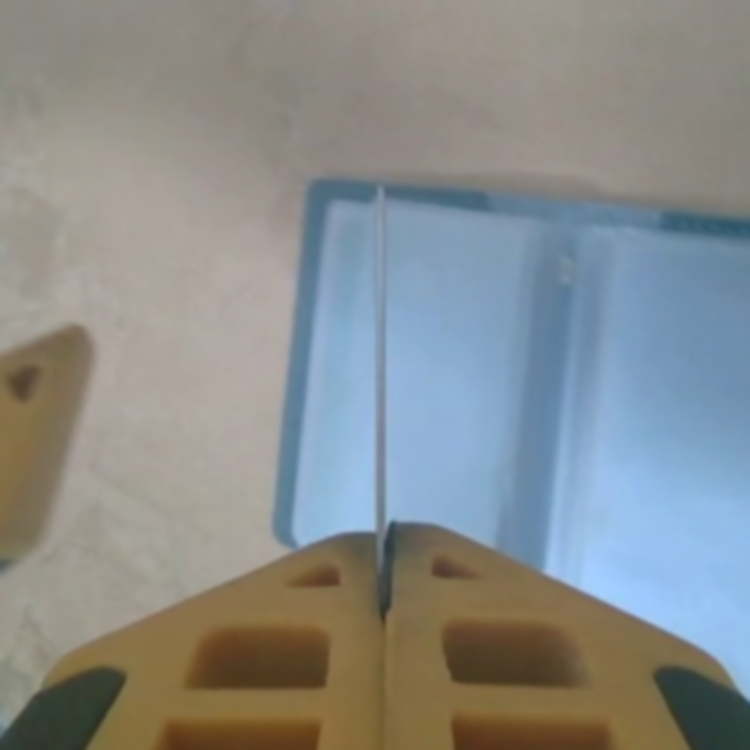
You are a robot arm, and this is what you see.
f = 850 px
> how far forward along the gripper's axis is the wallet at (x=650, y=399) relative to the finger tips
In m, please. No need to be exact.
0.08 m more.
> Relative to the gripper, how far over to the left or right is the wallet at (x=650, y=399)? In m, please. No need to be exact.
Approximately 0.05 m to the right.
